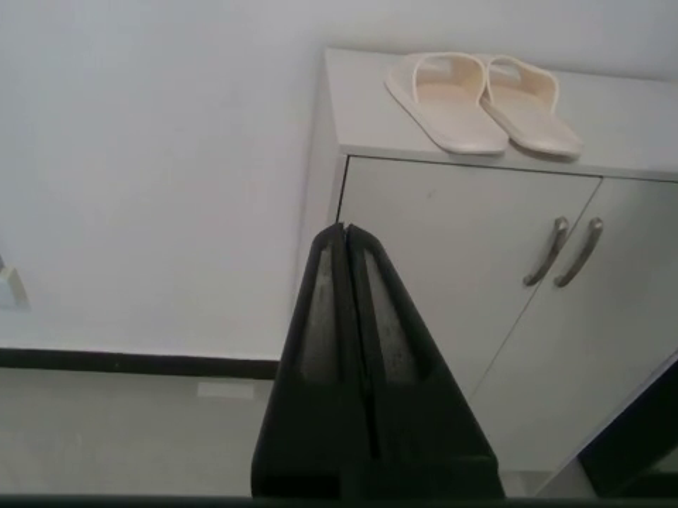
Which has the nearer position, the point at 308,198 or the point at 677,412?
the point at 308,198

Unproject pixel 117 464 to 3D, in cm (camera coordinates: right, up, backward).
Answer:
(-48.6, -46.4, -96.2)

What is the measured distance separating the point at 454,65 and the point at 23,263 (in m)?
0.87

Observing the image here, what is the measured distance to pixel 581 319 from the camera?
0.66 m

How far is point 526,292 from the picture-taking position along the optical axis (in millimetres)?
620

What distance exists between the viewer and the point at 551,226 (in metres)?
0.55

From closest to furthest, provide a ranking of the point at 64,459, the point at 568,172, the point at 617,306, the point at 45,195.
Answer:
the point at 568,172 < the point at 617,306 < the point at 45,195 < the point at 64,459

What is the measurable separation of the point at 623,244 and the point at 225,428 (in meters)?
0.89

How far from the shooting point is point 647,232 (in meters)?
0.57

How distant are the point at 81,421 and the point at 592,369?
3.422 ft

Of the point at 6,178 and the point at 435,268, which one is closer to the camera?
the point at 435,268

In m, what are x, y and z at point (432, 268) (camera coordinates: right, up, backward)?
(0.112, -0.018, -0.571)

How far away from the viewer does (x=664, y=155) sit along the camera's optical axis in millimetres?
556

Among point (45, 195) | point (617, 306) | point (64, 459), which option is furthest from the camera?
point (64, 459)

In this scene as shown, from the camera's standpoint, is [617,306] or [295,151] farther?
[295,151]

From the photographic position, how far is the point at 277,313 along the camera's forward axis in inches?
40.73

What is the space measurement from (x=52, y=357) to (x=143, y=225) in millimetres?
471

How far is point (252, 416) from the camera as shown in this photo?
42.28 inches

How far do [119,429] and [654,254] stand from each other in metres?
1.07

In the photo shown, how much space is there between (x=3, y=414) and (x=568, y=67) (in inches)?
52.54

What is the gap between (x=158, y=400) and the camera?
107.3 cm

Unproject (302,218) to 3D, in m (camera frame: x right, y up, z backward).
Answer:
(-0.071, 0.068, -0.864)

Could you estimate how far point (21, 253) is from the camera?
2.820ft
